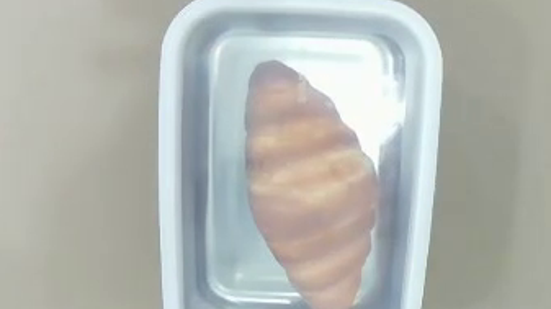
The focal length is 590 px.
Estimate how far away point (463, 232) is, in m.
0.351
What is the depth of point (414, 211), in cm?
29.9
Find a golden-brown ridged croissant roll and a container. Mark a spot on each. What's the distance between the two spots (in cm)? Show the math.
Golden-brown ridged croissant roll: at (311, 175), depth ≈ 29.5 cm
Container: at (300, 95), depth ≈ 30.4 cm
Offset in the image plane ≈ 4.3 cm
Depth offset = 30.4 − 29.5 = 0.9 cm
Straight-line distance = √(offset in the image plane² + depth offset²) = √(4.3² + 0.9²) = 4.4 cm
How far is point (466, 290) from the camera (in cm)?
36.1
